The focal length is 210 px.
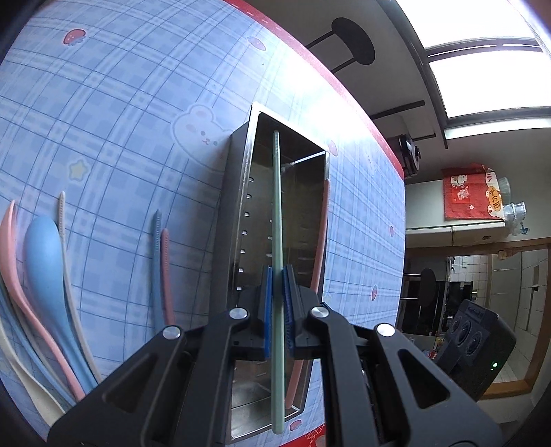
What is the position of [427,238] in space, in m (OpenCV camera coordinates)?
(1.315, 0.149, 1.490)

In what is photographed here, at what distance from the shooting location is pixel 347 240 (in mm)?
290

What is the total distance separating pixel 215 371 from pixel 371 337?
5.7 cm

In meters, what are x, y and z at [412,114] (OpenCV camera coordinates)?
(0.896, -0.700, 1.050)

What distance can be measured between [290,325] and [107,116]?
175 mm

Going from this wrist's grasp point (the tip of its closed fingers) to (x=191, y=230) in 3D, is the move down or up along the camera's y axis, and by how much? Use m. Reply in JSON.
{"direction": "up", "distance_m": 0.028}

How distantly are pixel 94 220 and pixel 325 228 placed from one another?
183mm

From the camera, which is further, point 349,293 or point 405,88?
point 405,88

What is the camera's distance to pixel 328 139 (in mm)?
279

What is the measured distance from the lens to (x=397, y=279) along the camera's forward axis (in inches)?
17.97

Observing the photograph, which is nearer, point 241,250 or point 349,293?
point 241,250

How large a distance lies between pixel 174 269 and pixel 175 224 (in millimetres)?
32

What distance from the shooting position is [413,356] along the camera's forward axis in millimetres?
48

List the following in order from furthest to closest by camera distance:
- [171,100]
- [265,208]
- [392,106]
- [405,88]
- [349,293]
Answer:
[392,106], [405,88], [349,293], [265,208], [171,100]

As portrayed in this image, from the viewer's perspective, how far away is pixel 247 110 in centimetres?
19.0

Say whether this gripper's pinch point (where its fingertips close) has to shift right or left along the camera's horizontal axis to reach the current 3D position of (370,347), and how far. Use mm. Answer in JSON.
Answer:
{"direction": "right", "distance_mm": 36}

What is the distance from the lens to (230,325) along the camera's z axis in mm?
70

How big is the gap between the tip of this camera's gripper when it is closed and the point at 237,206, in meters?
0.050

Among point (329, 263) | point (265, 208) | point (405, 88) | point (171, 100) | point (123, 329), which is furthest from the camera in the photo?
point (405, 88)

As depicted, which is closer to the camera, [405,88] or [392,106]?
[405,88]

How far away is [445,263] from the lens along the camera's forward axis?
8.057 ft

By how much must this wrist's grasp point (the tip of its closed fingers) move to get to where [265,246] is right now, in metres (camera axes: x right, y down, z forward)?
(-0.009, -0.012, 0.061)

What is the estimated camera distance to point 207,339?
0.201 feet

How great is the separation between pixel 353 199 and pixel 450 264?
3.375m

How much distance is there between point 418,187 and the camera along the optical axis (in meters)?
1.532

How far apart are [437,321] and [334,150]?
11.059 feet

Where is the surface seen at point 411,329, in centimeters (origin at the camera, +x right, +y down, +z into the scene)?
(206.2, 164.6, 241.0)
